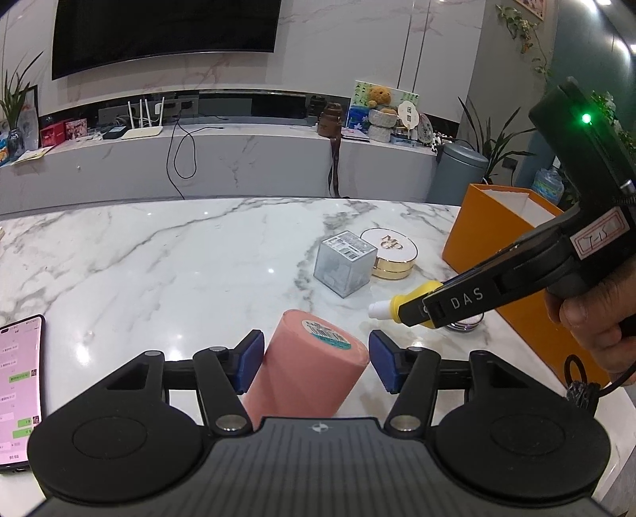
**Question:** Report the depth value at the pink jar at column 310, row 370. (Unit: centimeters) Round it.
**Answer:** 13 centimeters

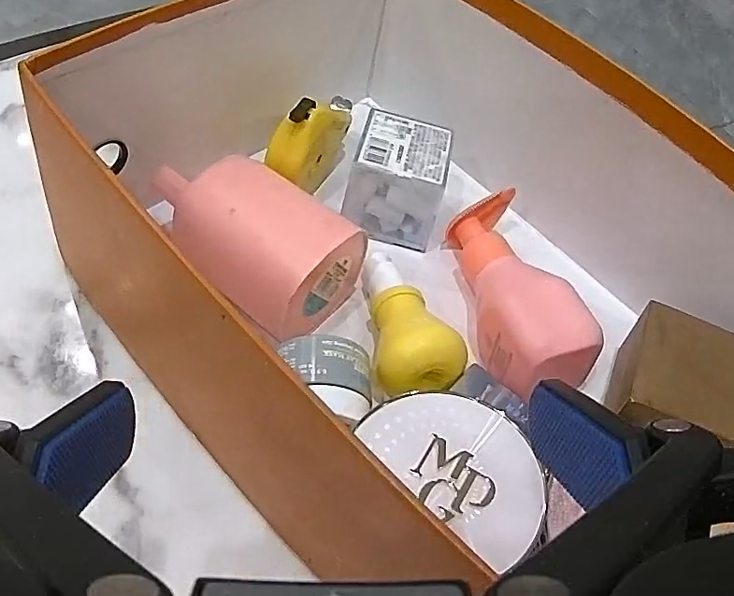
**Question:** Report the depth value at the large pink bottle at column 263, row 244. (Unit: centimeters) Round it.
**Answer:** 27 centimeters

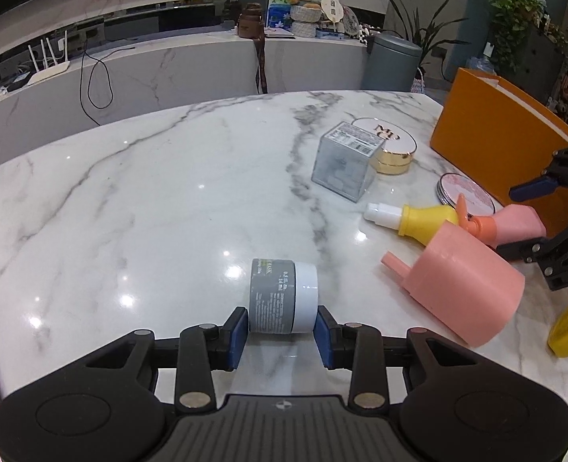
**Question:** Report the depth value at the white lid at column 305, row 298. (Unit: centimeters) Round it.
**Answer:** 14 centimeters

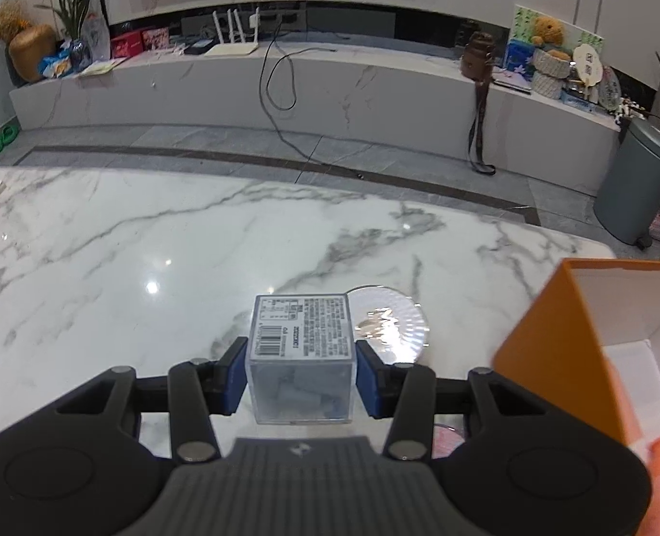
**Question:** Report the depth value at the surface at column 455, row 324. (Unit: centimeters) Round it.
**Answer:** 28 centimeters

